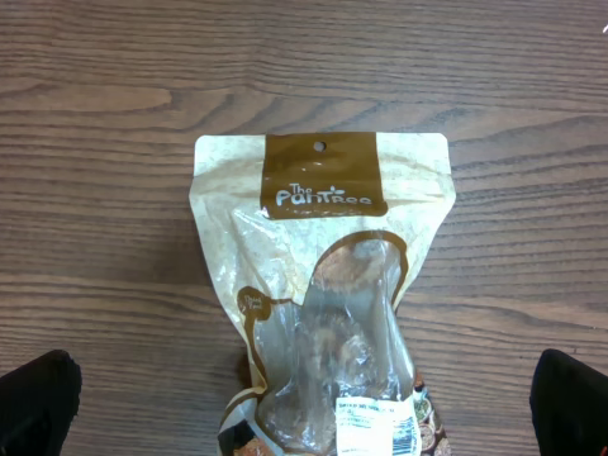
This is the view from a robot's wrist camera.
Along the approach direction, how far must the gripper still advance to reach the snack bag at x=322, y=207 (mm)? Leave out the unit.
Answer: 139
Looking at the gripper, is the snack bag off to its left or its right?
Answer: right
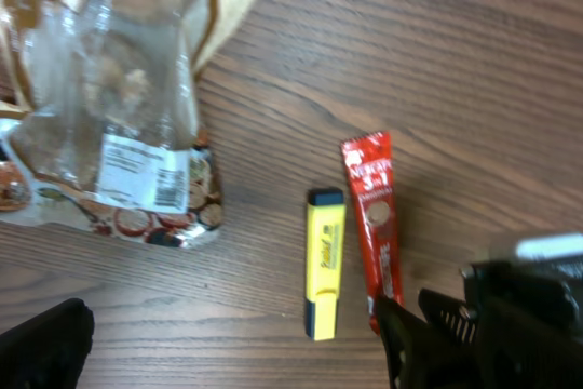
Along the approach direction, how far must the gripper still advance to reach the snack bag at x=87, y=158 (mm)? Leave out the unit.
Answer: 100
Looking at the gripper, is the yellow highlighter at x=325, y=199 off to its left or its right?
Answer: right
